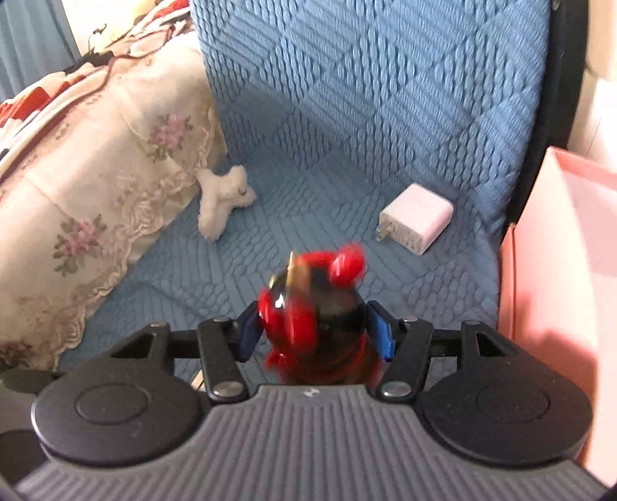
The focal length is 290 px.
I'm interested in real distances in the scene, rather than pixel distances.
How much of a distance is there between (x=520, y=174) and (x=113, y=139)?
16.27 inches

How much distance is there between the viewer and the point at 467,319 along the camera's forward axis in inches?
7.68

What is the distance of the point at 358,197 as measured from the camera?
30.0cm

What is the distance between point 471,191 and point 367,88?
5.64 inches

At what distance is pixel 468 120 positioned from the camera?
0.676 feet

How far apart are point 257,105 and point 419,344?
1.025 ft

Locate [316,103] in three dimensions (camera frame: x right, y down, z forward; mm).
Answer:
(3, -139, 273)

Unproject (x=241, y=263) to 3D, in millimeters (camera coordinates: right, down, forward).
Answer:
(-70, 25, 270)

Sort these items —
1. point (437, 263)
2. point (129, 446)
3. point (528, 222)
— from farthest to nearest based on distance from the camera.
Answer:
point (437, 263) > point (528, 222) > point (129, 446)

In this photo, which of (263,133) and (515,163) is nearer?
(515,163)

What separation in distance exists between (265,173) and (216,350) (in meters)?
0.308

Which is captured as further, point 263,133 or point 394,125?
point 263,133

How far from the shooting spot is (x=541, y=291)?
0.453 feet

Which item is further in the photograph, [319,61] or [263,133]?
[263,133]

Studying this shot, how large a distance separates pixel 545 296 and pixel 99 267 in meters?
0.402

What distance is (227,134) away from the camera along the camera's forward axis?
352 mm

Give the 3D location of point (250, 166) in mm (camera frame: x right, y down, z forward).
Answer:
(-85, -96, 370)

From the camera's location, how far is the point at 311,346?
0.105 meters

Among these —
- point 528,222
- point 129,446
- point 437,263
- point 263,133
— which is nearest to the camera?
point 129,446

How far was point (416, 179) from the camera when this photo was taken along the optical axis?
27.1 cm

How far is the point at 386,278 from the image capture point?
0.237 m

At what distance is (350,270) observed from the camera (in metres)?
0.117

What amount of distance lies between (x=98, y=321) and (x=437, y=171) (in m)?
0.394
